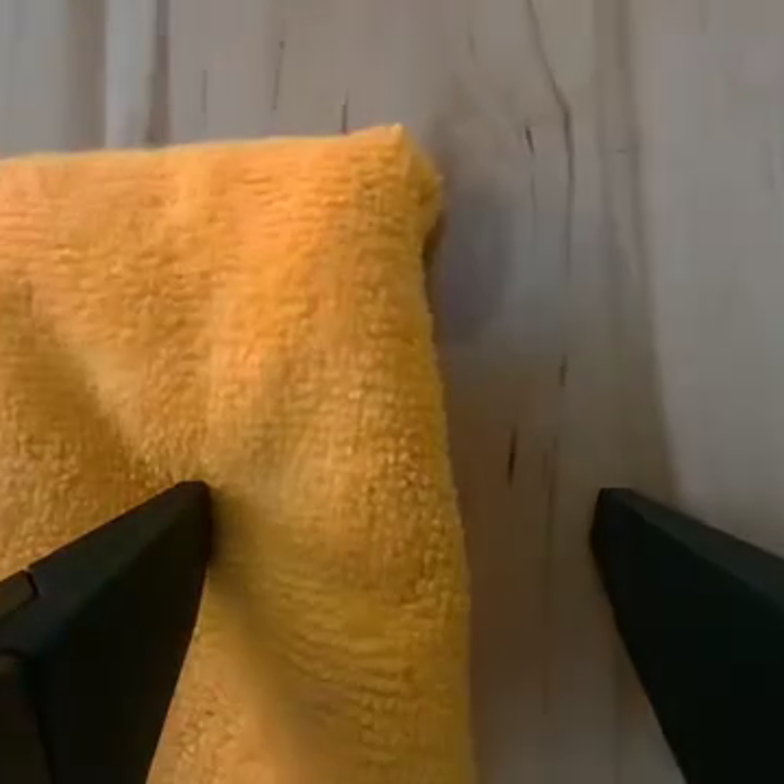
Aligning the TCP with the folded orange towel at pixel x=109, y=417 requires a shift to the left.
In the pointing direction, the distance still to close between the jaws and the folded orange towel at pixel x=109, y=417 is 0.8 cm.
